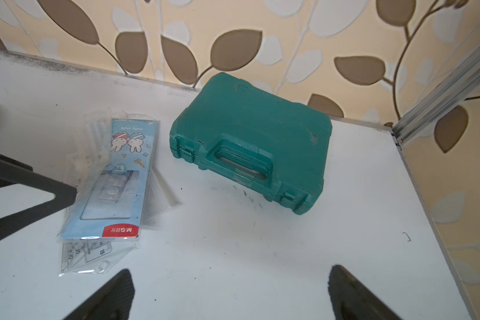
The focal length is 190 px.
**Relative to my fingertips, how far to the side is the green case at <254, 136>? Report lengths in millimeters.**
right by 41

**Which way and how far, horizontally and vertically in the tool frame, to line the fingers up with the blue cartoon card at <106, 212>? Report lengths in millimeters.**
left by 171, down by 83

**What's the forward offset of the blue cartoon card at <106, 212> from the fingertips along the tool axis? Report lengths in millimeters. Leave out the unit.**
153

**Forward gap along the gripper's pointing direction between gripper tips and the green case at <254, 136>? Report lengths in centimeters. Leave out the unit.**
23.6

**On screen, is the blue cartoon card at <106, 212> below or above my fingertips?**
above

